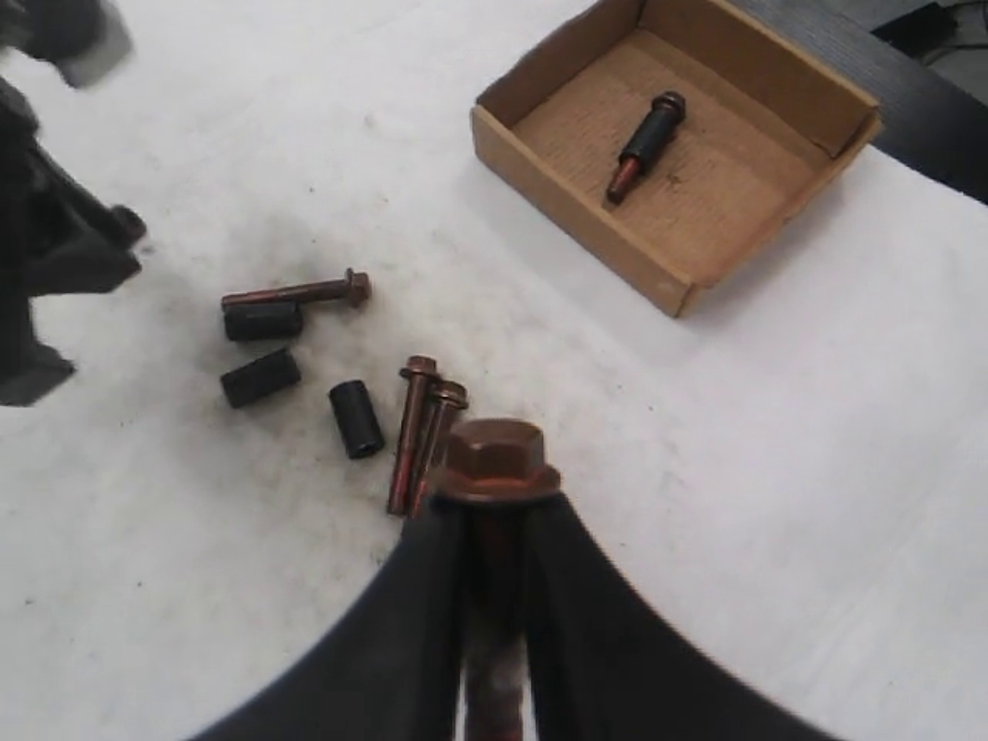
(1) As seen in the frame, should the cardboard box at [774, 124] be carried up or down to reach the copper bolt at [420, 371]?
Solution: Down
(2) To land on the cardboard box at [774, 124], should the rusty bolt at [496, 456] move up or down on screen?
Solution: Up
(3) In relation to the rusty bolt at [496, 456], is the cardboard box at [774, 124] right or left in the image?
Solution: Right
